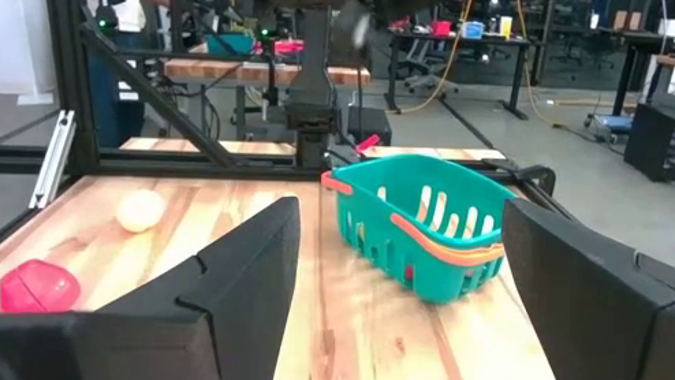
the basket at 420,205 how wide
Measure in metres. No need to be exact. 0.23 metres.
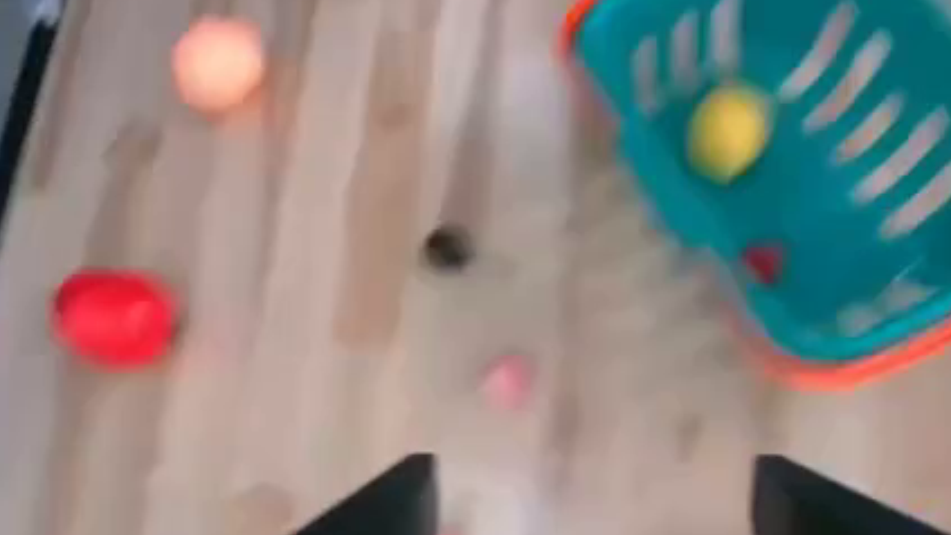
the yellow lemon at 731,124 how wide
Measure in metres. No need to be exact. 0.05 metres.
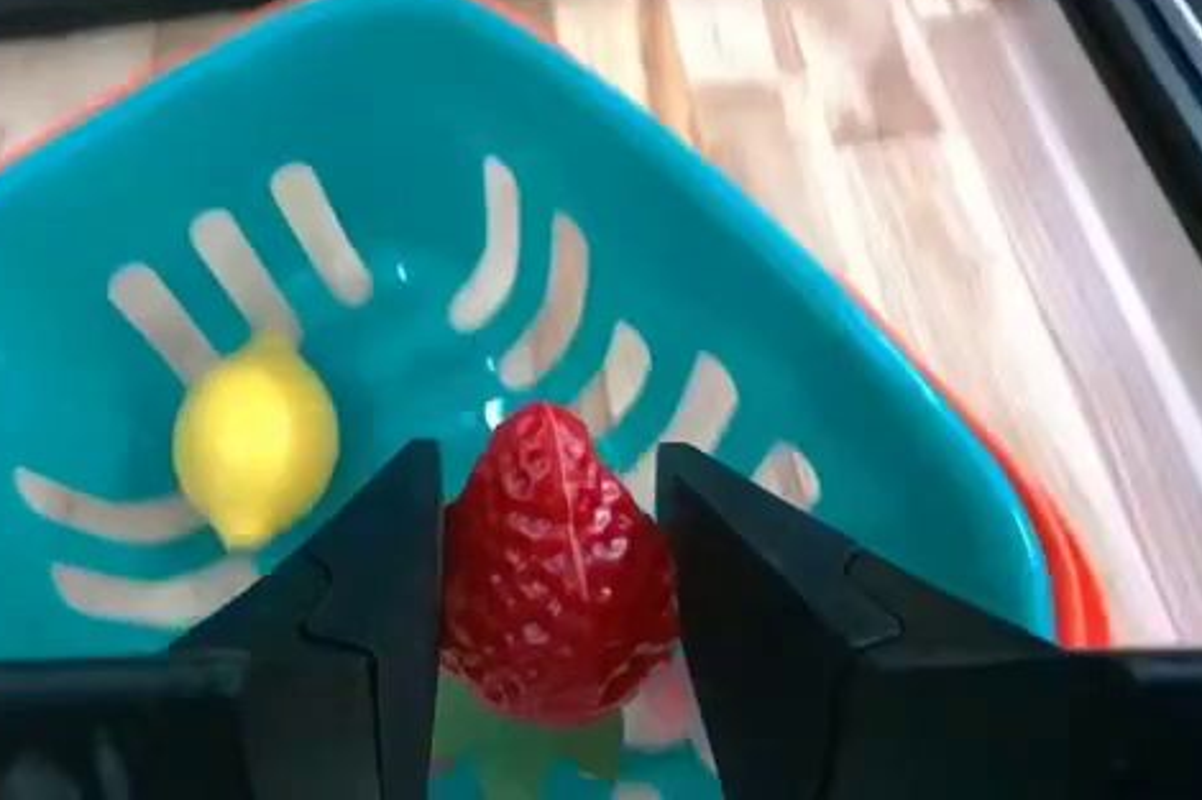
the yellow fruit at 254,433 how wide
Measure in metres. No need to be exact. 0.04 metres.
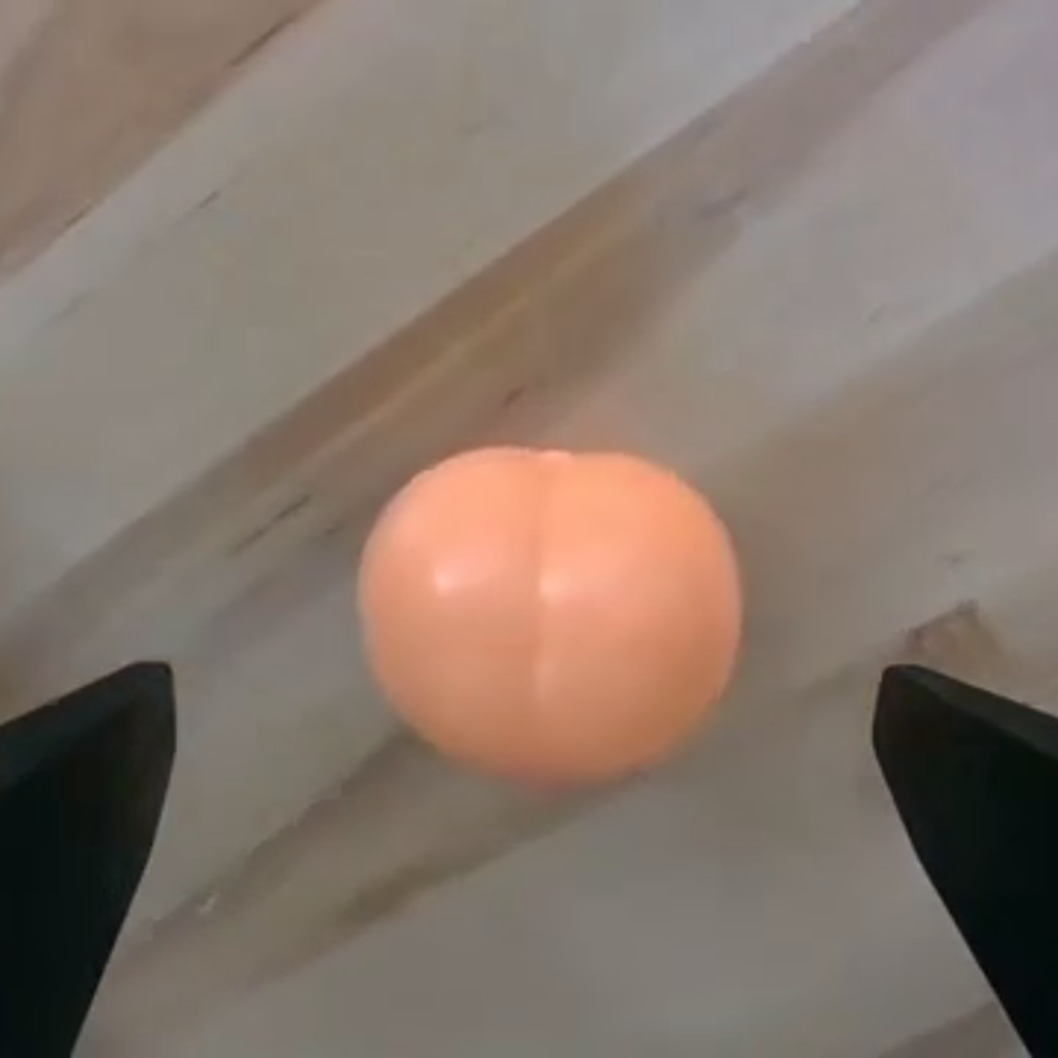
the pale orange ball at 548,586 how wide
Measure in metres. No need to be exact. 0.05 metres.
